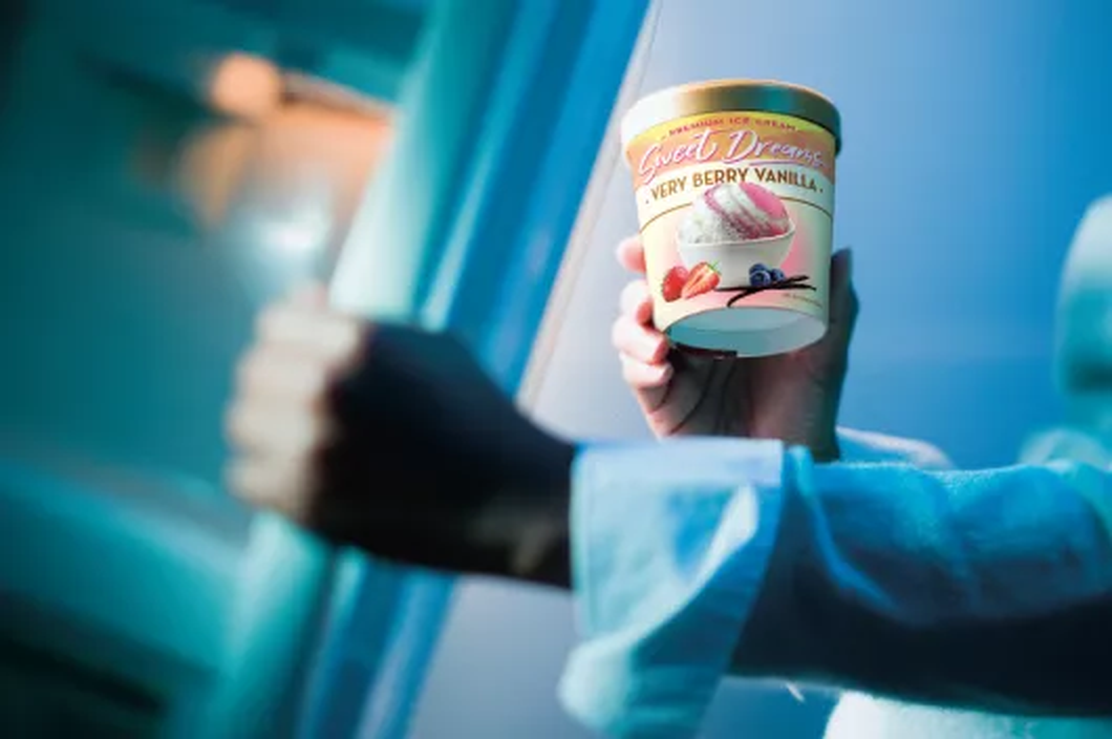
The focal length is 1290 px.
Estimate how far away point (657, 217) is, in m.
0.522
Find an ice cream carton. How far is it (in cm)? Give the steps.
Position in the image: (735, 213)
Edge pixels: (724, 82), (750, 355)
Apparent span = sqrt((750 - 724)^2 + (355 - 82)^2) = 274 px
True span ≈ 10.8 cm
Distance from the camera = focal length * true span / apparent span = 1290 * 10.8 / 274 = 50.8 cm
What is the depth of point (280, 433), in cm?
38.2
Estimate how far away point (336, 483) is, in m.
0.376
